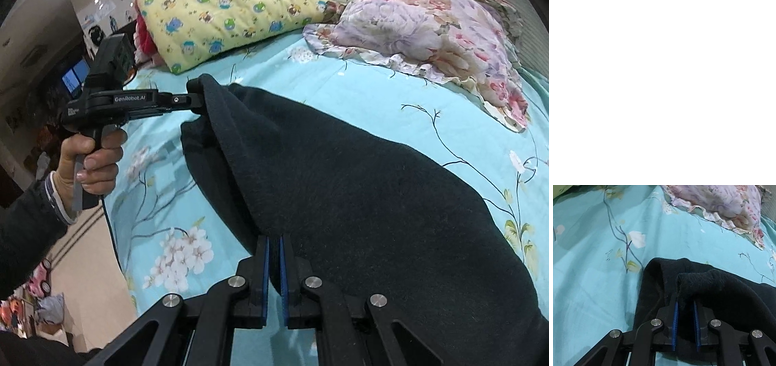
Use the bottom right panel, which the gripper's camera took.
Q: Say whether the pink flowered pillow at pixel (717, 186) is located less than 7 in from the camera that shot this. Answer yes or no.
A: No.
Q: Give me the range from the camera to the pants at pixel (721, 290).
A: 11.9 cm.
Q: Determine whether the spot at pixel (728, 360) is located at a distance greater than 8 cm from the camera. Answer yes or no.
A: No.
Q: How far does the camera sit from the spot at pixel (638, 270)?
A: 16.6 cm.
